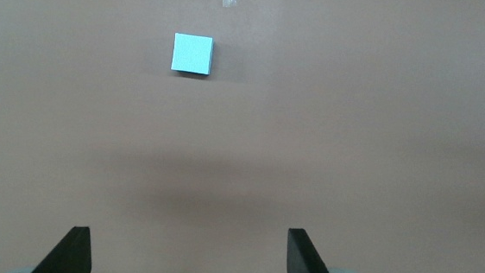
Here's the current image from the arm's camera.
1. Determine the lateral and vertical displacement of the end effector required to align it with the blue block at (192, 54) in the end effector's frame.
left 0.9 in, up 4.6 in
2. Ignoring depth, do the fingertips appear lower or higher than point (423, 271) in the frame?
higher
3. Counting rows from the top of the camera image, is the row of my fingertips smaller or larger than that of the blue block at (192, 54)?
larger
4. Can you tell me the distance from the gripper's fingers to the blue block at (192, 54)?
16.7 in
